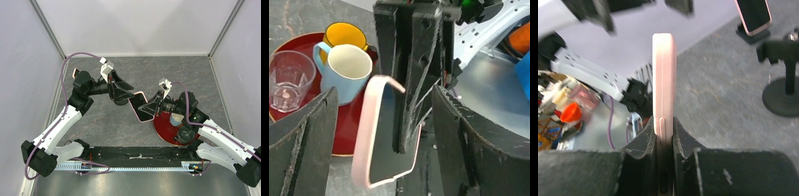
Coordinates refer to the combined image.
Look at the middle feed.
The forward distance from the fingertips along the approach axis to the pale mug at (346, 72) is 20.4 cm.
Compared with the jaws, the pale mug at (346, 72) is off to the left.
